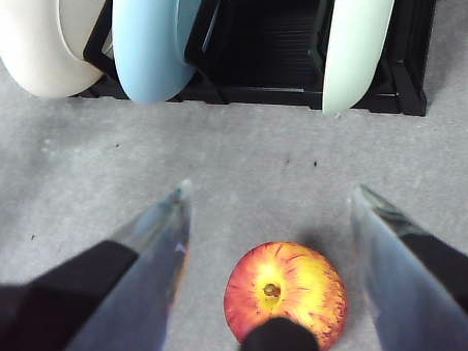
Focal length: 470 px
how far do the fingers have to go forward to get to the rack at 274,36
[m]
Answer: 0.318
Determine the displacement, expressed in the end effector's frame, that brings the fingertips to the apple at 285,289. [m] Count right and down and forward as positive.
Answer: (0.008, 0.128, 0.104)
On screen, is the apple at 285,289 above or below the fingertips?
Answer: below
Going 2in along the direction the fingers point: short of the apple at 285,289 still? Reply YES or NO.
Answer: YES
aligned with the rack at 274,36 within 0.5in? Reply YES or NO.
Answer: NO
